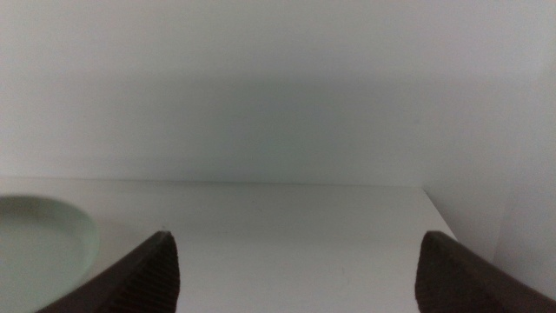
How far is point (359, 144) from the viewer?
648mm

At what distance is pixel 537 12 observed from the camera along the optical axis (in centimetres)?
56.4

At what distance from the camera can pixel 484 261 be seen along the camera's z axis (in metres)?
0.09

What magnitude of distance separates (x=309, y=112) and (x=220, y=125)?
14.7 centimetres

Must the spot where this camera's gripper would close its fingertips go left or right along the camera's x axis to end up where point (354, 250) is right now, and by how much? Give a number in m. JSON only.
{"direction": "right", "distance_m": 0.088}

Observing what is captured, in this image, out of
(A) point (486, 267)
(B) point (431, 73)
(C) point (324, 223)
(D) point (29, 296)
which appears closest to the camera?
(A) point (486, 267)

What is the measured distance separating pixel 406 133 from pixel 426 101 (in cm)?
5.9

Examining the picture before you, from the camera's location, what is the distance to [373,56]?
594mm

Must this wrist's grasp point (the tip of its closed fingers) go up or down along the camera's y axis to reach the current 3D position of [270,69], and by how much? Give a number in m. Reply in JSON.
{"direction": "up", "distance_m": 0.165}

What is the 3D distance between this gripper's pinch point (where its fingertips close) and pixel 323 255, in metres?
0.38

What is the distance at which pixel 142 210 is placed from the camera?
0.56 m

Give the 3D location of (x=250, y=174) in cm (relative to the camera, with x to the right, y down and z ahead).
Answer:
(-4.7, 3.2, 67.4)

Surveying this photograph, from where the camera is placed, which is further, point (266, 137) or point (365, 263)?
point (266, 137)

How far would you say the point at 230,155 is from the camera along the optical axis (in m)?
0.66

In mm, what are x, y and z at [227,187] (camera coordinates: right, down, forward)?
(-84, 52, 645)

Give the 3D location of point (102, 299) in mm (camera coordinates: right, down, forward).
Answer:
(-35, 29, 79)

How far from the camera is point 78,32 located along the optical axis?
1.954 ft

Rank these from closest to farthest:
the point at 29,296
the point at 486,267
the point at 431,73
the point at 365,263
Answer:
the point at 486,267 < the point at 29,296 < the point at 365,263 < the point at 431,73

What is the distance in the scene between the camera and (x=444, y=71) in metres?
0.60

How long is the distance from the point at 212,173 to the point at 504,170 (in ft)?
1.60

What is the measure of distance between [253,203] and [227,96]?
17.6cm

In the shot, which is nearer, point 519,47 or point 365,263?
point 365,263

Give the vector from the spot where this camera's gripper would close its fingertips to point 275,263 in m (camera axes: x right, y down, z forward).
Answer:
(-0.009, 0.095, 0.342)

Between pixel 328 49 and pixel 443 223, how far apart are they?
304 mm

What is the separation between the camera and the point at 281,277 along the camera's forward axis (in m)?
0.44

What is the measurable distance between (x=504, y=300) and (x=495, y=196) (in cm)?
67.8

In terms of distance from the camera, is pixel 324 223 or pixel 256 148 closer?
pixel 324 223
